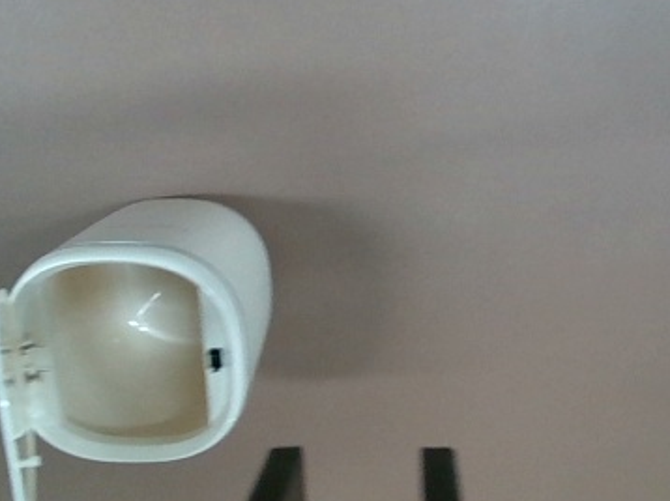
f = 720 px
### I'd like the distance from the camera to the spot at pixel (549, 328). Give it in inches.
21.0in

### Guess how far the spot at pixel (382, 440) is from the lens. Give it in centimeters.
57.7cm

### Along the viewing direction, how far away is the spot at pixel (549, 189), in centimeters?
49.9cm

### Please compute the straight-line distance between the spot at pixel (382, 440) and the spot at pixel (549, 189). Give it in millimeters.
237mm

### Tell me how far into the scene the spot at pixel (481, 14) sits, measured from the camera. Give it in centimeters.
46.4cm

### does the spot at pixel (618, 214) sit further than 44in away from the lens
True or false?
false

